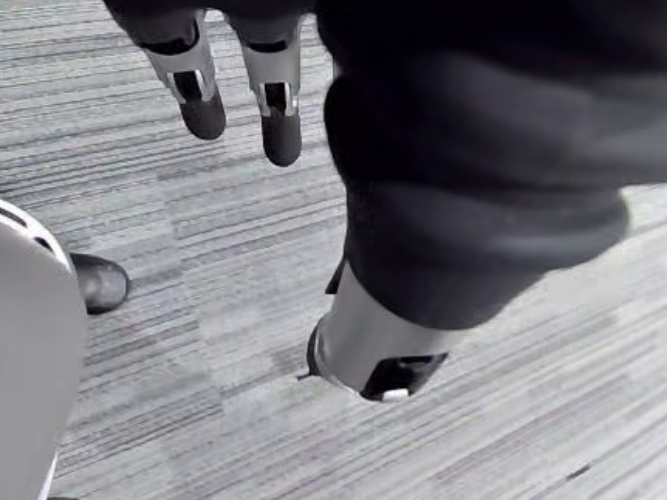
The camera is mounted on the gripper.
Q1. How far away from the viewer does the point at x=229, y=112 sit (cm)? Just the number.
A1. 57.0

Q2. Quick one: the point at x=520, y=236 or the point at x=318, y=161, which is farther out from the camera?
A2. point at x=318, y=161

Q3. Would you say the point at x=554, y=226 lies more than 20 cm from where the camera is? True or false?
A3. false

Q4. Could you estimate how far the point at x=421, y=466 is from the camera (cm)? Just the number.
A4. 70.1

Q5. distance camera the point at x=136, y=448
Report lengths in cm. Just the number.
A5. 55.8

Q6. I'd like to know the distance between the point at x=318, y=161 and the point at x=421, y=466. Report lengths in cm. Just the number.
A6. 46.3

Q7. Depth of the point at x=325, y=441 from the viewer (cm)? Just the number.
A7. 64.1

